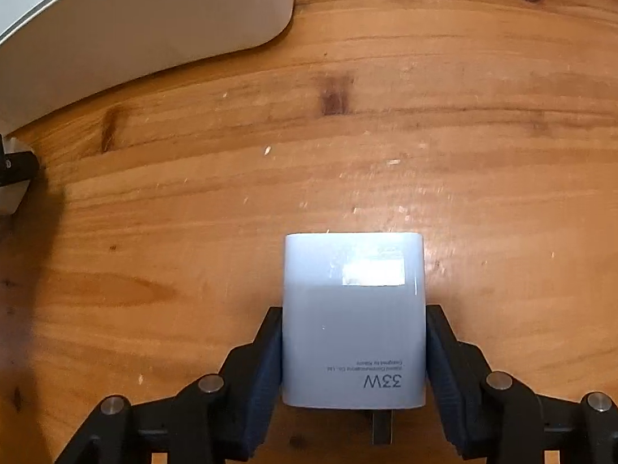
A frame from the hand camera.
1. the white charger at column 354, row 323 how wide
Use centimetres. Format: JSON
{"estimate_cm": 4.1}
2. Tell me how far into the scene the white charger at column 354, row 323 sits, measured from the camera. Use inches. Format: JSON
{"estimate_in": 3.7}
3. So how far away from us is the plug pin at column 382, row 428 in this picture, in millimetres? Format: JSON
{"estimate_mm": 102}
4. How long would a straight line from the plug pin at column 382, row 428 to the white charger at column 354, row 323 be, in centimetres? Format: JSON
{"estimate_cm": 4.2}
